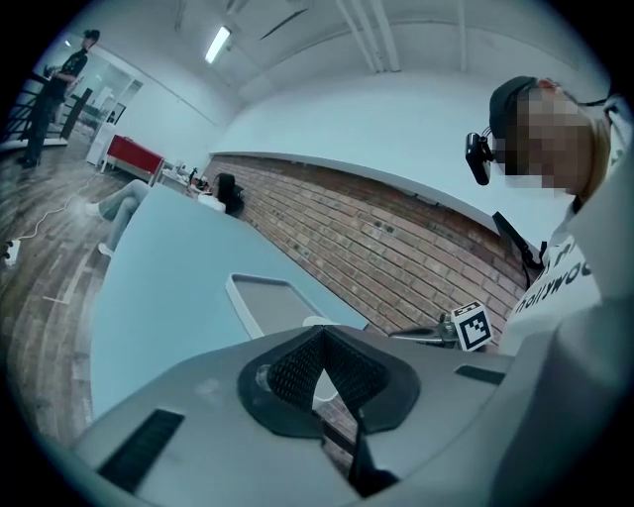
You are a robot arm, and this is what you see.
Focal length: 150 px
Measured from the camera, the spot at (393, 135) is 67.6 centimetres away.
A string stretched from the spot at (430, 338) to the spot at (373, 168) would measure 77.0 centimetres.
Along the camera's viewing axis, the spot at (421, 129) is 60.3 centimetres out.
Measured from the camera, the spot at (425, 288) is 59.5 centimetres away.
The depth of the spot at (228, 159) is 215.8 centimetres.
